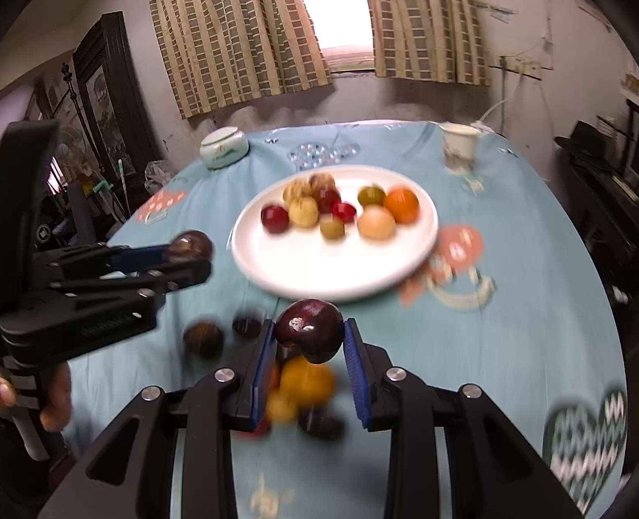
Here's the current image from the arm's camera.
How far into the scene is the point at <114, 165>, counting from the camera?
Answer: About 1.333 m from the camera.
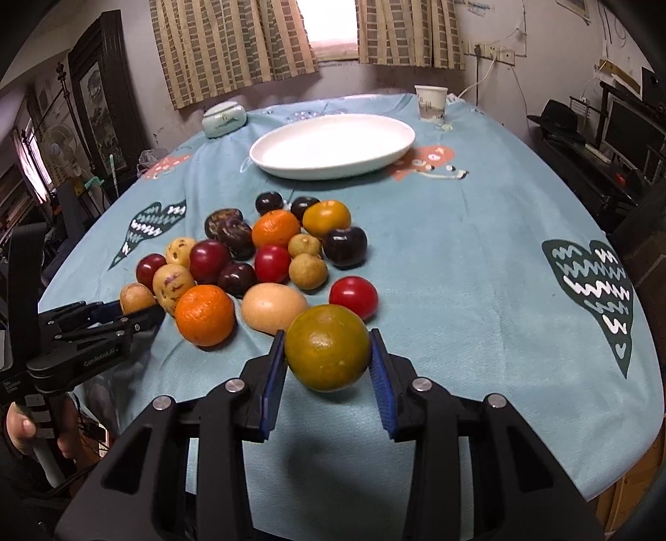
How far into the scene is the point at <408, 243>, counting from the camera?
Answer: About 0.216 m from the camera.
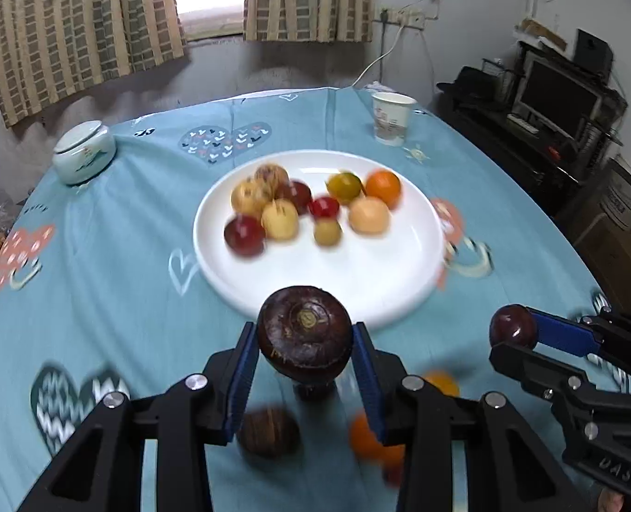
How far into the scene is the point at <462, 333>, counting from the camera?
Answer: About 0.233 m from the camera.
